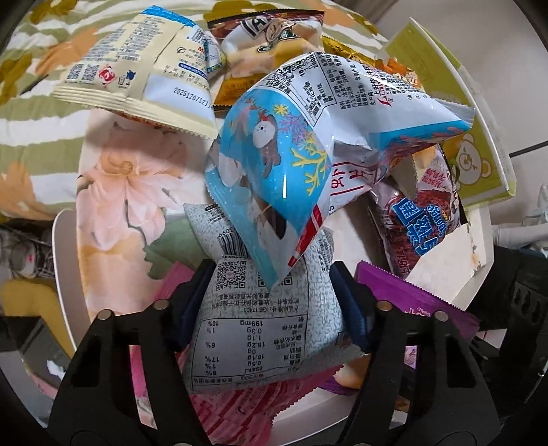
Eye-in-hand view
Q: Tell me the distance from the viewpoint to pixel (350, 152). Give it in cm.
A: The depth is 7.9 cm.
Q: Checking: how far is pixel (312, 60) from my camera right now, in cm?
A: 6.6 cm or so.
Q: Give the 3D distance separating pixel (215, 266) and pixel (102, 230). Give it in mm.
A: Approximately 93 mm.
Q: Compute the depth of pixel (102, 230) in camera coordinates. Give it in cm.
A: It's about 11.2 cm away.
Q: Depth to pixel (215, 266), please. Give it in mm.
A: It's about 103 mm away.
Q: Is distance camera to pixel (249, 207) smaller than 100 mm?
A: yes
